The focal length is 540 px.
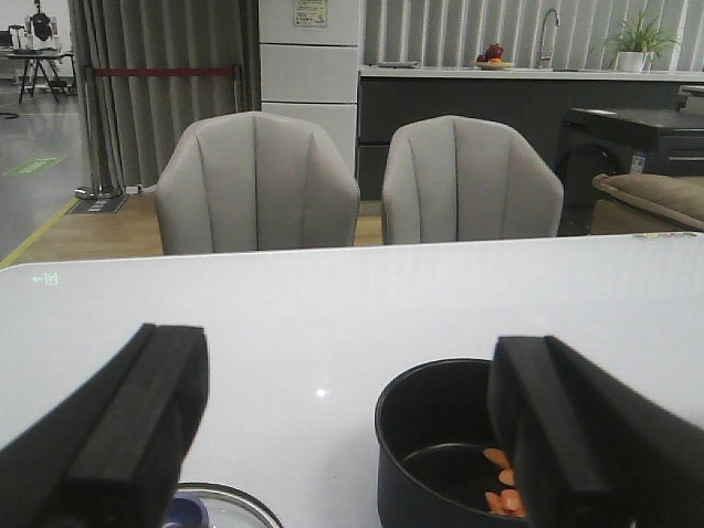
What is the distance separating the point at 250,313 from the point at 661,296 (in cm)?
58.5

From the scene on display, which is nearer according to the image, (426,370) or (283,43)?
(426,370)

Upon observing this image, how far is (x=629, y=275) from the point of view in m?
0.859

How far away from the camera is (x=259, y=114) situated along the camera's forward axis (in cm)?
131.9

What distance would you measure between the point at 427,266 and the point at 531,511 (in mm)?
783

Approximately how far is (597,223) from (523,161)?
58.1 centimetres

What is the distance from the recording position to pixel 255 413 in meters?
0.524

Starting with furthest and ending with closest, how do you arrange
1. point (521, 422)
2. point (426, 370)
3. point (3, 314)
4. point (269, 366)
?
point (3, 314) → point (269, 366) → point (426, 370) → point (521, 422)

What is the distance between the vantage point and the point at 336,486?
443 mm

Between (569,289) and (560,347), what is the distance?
2.482ft

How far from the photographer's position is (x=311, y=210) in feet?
4.249

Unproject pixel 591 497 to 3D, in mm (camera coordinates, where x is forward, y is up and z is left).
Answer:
(77, -32, -33)

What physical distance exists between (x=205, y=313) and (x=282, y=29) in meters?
2.341

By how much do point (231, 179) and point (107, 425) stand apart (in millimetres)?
1237

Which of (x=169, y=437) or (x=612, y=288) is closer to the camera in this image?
(x=169, y=437)

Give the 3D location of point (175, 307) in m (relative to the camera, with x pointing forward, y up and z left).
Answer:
(0.715, -0.057, 0.231)

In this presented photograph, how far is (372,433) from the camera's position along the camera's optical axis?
19.70 inches

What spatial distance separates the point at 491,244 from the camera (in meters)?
0.963

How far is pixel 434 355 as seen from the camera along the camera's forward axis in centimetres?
62.8

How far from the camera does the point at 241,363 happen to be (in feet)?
1.971

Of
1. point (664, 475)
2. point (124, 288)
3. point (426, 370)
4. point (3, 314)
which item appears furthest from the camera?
point (124, 288)

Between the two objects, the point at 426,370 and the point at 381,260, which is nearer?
the point at 426,370

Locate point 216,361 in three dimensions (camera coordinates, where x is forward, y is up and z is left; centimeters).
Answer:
(60.4, -10.7, 15.0)
